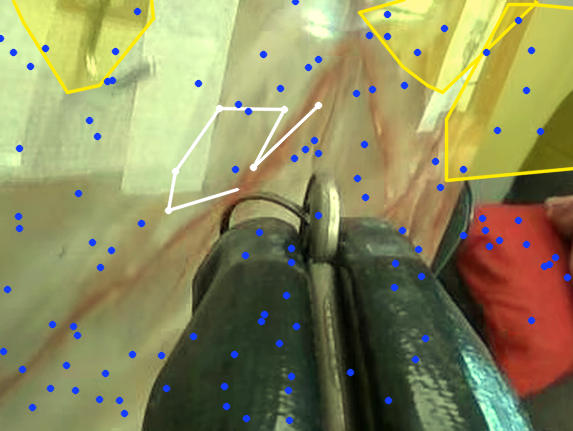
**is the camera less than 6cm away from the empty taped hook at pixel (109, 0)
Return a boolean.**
false

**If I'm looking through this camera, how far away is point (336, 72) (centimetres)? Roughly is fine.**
The camera is separated from point (336, 72) by 23cm.

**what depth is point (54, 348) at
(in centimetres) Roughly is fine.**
Point (54, 348) appears at a camera distance of 16cm.

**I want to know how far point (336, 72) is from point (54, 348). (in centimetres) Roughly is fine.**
Point (54, 348) lies at a distance from point (336, 72) of about 14cm.

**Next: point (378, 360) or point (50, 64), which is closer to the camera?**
Comparing point (378, 360) with point (50, 64), the nearer to the camera is point (378, 360).

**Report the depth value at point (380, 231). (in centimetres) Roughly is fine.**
The camera is separated from point (380, 231) by 9cm.

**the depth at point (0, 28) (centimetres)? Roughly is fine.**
The camera is separated from point (0, 28) by 10cm.

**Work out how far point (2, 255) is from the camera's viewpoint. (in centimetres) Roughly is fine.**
Point (2, 255) appears at a camera distance of 13cm.

